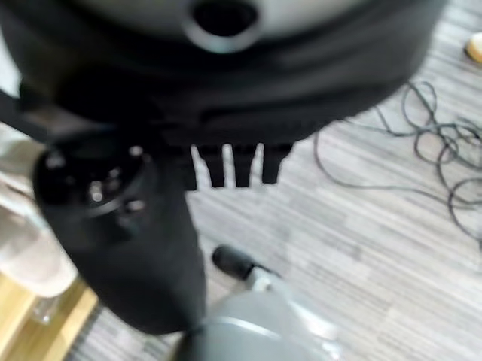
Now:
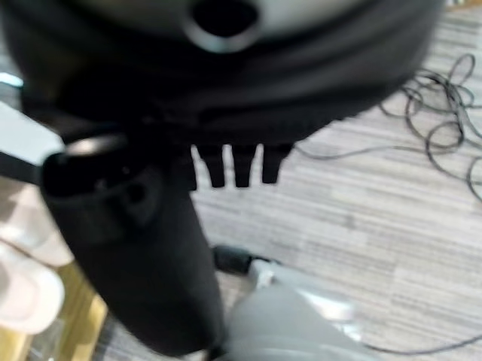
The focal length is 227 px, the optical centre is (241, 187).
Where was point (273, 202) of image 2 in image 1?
[286, 216]
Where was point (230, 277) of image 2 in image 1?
[227, 277]
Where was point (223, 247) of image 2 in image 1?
[228, 248]
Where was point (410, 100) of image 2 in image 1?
[446, 148]
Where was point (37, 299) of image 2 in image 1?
[57, 268]
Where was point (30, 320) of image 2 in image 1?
[46, 287]
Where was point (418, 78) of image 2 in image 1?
[459, 128]
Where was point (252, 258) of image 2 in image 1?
[254, 265]
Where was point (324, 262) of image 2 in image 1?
[322, 285]
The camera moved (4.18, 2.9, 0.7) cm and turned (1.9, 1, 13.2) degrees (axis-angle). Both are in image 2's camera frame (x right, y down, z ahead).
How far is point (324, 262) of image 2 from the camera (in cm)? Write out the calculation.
In image 1: (322, 285)
Lens distortion: small
Without the rotation = (322, 285) rotated by (-1.9, -1, -13.2) degrees = (340, 272)
Parallax in x = 340 - 324 = 16 px
Pixels from centre = 340 - 241 = 99 px
Depth = (focal length · move right - pixels from centre · move ahead) / parallax = (227 · 4.18 - 99 · 0.7) / 16 = (948.86 - 69.3) / 16 = 879.56 / 16 = 55.0 cm
